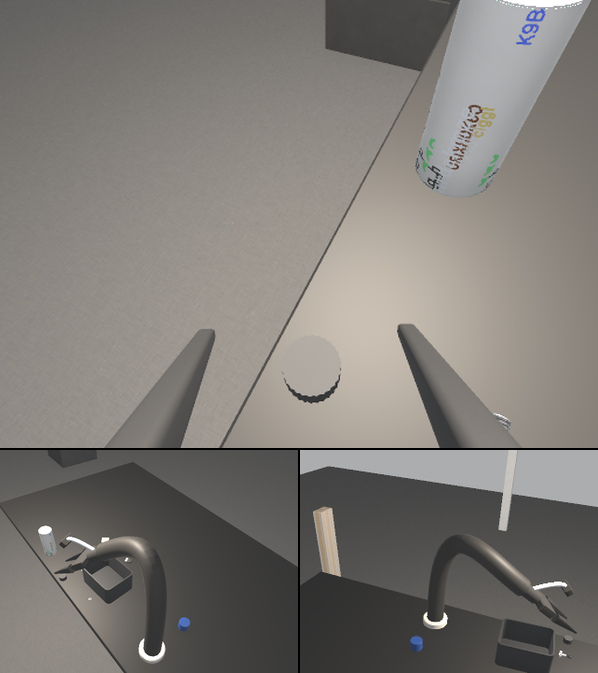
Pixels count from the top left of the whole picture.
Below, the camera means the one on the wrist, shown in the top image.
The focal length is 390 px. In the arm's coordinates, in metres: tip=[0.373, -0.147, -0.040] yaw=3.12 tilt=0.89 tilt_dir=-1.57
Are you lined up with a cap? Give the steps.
Cap: pixel (311, 368)
Where the gripper would land if it went straight down: (310, 368)
Gap right in the picture: about 0.000 m
Gap up in the picture: about 0.000 m
Picture right, in the arm's axes = (cos(yaw), sin(yaw)) = (cos(3.12), sin(3.12)) = (-1.000, 0.022)
Picture up, in the arm's axes = (-sin(yaw), cos(yaw)) = (-0.022, -1.000)
Move = gap right * picture right + gap up * picture up = 0.000 * (-1.000, 0.022) + 0.000 * (-0.022, -1.000) = (0.000, 0.000) m
New position = tip + move = (0.373, -0.147) + (0.000, 0.000) = (0.373, -0.147) m
Distance to move = sqrt(0.000^2 + 0.000^2) = 0.000 m
Lined up (within 0.02 m)? 0.000 < 0.02, so yes
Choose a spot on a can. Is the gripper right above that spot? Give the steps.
Can: pixel (490, 87)
Where the gripper would land if it went straight down: (310, 368)
Gap right in the picture: about 0.095 m
Gap up in the picture: about 0.113 m
Picture right, in the arm's axes = (cos(yaw), sin(yaw)) = (cos(3.12), sin(3.12)) = (-1.000, 0.022)
Picture up, in the arm's axes = (-sin(yaw), cos(yaw)) = (-0.022, -1.000)
Move = gap right * picture right + gap up * picture up = 0.095 * (-1.000, 0.022) + 0.113 * (-0.022, -1.000) = (-0.097, -0.111) m
New position = tip + move = (0.373, -0.147) + (-0.097, -0.111) = (0.276, -0.258) m
Distance to move = sqrt((-0.097)^2 + (-0.111)^2) = 0.147 m
Lined up (within 0.02 m)? 0.147 >= 0.02, so no
